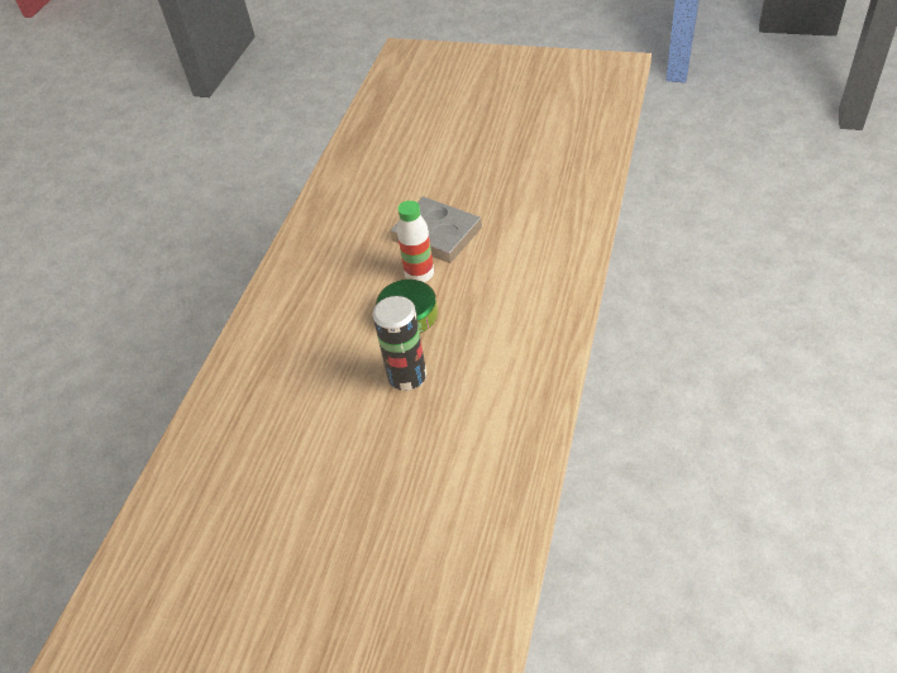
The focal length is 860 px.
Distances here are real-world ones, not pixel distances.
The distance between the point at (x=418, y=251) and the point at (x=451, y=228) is 113 mm.
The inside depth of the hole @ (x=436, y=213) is 9 mm.
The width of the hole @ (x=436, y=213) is 34 mm.
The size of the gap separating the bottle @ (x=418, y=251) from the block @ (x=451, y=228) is 16 mm.
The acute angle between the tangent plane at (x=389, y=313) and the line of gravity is 90 deg.
